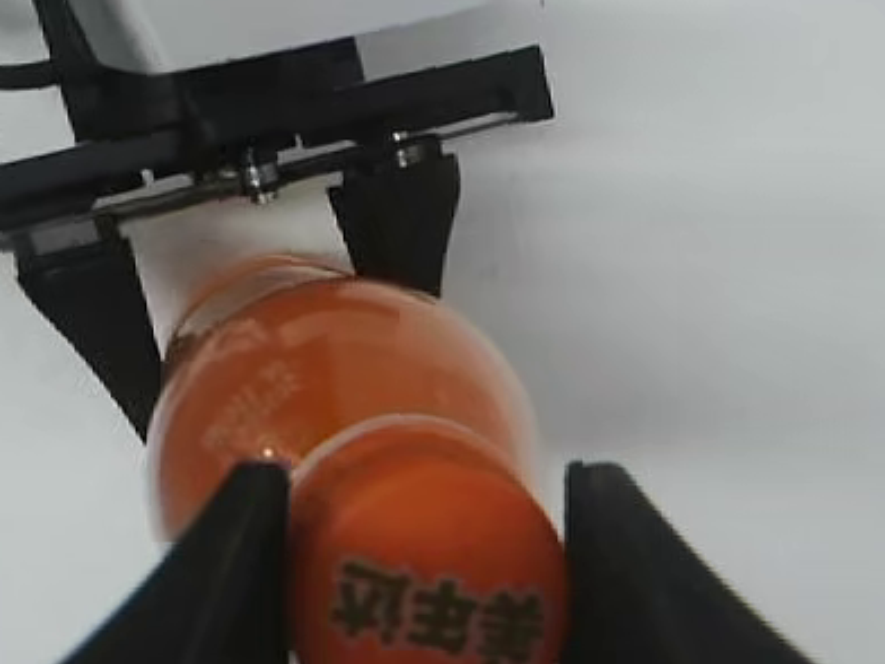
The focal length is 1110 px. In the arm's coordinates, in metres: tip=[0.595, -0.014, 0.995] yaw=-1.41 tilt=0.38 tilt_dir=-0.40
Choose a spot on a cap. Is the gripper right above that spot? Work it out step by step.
Cap: at (425, 606)
Going straight down, the gripper lands at: (430, 552)
Error right in the picture ≈ -0.004 m
Error up in the picture ≈ -0.001 m
Picture right, in the arm's axes = (cos(yaw), sin(yaw)) = (cos(-1.41), sin(-1.41)) = (0.160, -0.987)
Picture up, in the arm's axes = (-sin(yaw), cos(yaw)) = (0.987, 0.160)
Move = error right × picture right + error up × picture up = -0.004 × (0.160, -0.987) + (-0.001) × (0.987, 0.160) = (-0.002, 0.004) m
Goal = tip + move = (0.595, -0.014) + (-0.002, 0.004) = (0.593, -0.010) m
Length of the move = √((-0.002)² + 0.004²) = 0.004 m
Lined up (within 0.02 m)? 0.004 < 0.02, so yes
